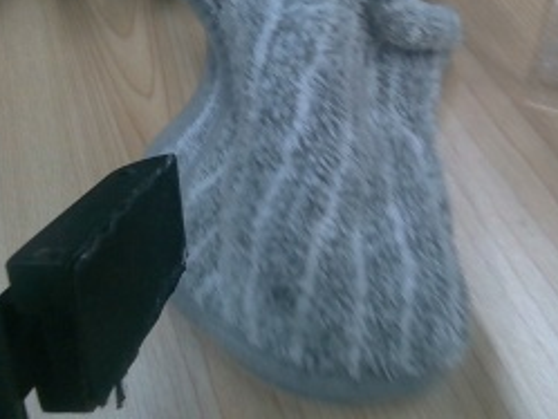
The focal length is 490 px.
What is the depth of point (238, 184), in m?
0.127
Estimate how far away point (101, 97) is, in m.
0.211
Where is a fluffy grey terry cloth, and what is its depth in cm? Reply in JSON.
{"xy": [321, 287], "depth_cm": 11.9}
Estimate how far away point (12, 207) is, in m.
0.189
